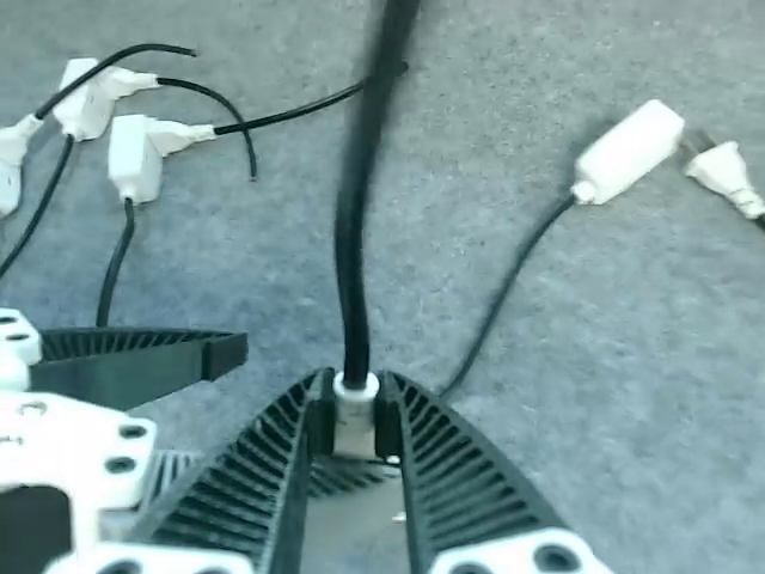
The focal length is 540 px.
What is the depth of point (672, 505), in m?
0.226
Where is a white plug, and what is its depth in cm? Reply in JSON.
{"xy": [141, 140], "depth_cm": 35.7}
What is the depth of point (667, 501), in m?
0.227
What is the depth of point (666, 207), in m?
0.287
